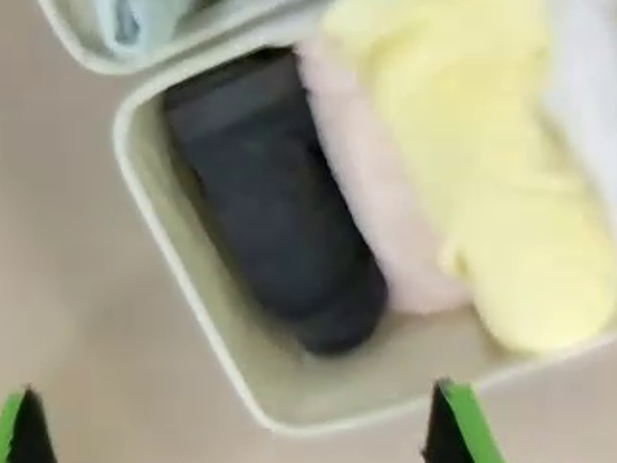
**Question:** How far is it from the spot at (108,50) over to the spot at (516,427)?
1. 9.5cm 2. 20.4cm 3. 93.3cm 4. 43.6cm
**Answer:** 4.

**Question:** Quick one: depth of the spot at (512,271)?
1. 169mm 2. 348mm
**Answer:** 2.

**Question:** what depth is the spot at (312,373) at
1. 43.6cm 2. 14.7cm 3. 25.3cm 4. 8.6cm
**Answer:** 1.

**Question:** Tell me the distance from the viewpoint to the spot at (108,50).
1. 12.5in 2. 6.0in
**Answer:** 1.

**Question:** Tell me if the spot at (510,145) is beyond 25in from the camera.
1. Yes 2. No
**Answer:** 2.

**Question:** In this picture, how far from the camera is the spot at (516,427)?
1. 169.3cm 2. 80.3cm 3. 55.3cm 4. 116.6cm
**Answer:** 3.

